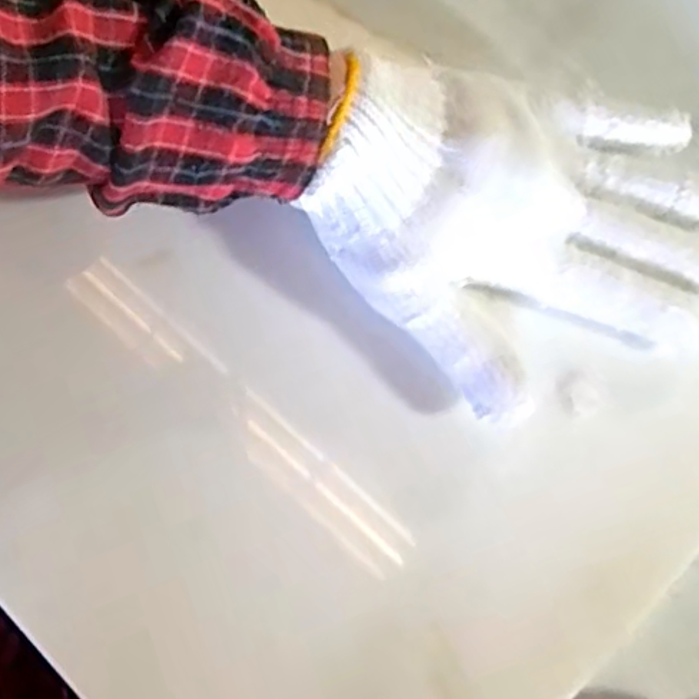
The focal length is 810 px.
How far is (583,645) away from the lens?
0.349 m

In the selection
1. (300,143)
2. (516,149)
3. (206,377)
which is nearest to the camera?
(300,143)

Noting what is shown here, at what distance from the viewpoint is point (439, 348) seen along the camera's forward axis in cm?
32.3

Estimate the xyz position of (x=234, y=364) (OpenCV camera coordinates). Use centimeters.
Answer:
(-5.0, 0.5, 34.0)

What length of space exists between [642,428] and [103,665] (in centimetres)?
22.6

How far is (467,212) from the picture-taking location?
0.311 meters

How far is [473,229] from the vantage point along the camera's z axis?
0.316m

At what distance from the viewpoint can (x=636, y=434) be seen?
0.355 metres

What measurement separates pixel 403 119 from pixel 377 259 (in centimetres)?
5.2

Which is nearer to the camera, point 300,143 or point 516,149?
point 300,143

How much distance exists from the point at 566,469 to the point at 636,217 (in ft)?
0.330

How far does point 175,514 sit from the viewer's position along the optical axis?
1.102 ft

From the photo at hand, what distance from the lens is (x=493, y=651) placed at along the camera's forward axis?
34.1 cm

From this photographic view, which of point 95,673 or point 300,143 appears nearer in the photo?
point 300,143

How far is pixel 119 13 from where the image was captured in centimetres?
23.4

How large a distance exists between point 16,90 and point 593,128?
22.8 centimetres

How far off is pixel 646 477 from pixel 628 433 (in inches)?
0.68

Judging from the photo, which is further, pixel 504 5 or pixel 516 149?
pixel 504 5

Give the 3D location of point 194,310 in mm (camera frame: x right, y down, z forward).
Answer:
(-66, -17, 334)

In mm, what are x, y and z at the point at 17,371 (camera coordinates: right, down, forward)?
(-145, 10, 339)

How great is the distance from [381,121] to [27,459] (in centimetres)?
19.8

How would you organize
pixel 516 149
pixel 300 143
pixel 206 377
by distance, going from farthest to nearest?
pixel 206 377, pixel 516 149, pixel 300 143

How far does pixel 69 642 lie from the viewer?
1.046 feet
